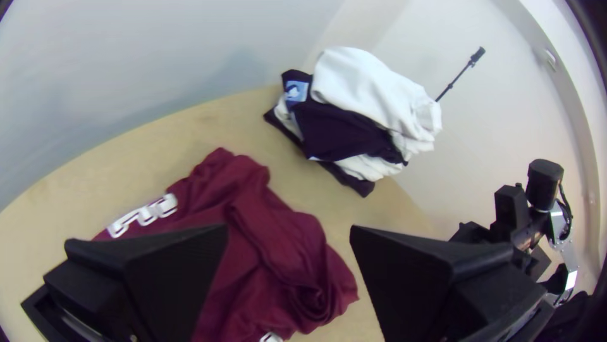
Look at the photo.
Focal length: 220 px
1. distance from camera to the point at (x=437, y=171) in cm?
133.6
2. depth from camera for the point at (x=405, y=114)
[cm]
32.5
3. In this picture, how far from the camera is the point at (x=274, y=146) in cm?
39.7
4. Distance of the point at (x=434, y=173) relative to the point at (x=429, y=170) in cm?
4.4
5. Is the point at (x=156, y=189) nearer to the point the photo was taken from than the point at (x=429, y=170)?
yes
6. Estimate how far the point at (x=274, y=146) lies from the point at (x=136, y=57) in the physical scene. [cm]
31.8
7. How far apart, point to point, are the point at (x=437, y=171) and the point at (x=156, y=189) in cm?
167.7
